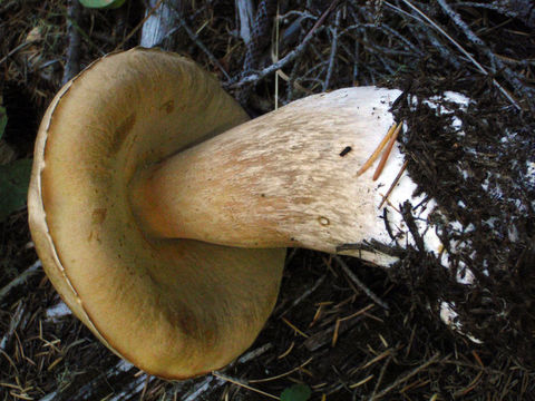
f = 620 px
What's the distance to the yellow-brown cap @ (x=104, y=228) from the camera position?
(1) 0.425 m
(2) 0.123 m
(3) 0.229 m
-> (3)
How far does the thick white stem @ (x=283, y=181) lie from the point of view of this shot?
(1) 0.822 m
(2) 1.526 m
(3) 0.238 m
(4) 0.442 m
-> (3)
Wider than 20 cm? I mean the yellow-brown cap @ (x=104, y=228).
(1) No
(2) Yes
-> (1)
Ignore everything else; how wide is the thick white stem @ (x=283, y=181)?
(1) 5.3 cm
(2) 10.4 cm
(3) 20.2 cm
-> (1)
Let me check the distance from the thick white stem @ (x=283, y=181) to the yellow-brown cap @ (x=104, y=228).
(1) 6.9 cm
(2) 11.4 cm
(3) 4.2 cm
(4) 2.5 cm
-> (1)
